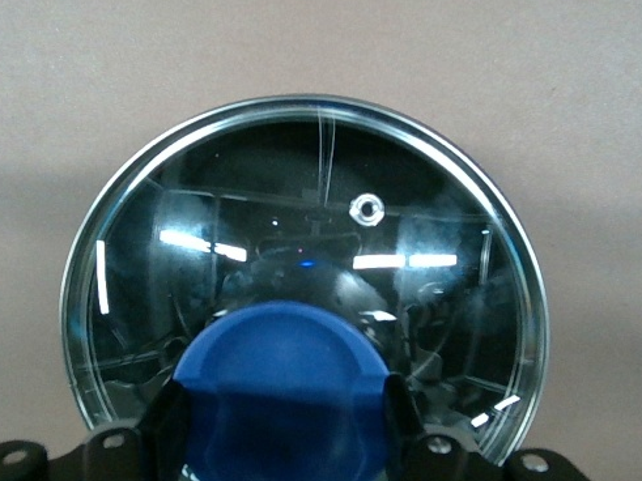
At what distance from the camera does pixel column 127, row 188 appear in cm? Number only.
16.6
I need to know which of pixel column 600, row 468 and pixel column 332, row 20 is farther from the camera.
pixel column 600, row 468
Depth to pixel column 361, row 396, please. In cm, please. Number only.
13.3
How far is pixel column 127, row 188 to pixel column 361, row 396 in cm? Number only.
10.0
How far is pixel column 83, row 41 from where the picture was taken in cm? Number only.
24.6
How far from the camera would you say pixel column 638, row 35 is in cm? Number only.
23.5
Tell me how far into the scene pixel column 353, row 88 sits, measured from the camera. In cm, please. Number only.
24.5
